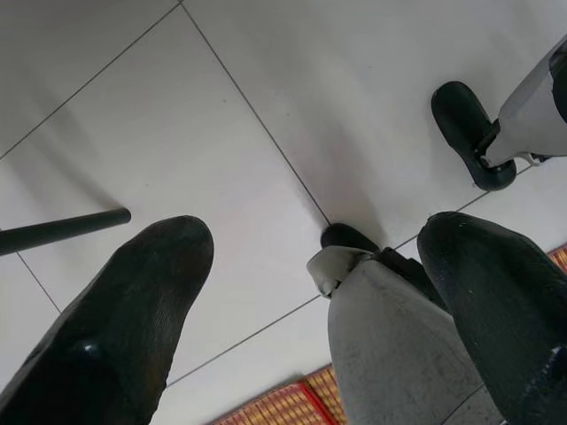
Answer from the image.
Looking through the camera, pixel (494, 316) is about 0.07m away.
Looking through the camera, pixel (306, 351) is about 0.64m away.
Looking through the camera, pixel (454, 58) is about 0.58m away.
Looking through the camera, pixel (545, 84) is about 0.32m away.
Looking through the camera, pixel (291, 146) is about 0.62m away.
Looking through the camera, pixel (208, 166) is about 0.62m away.
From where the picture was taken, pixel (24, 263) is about 0.66m away.
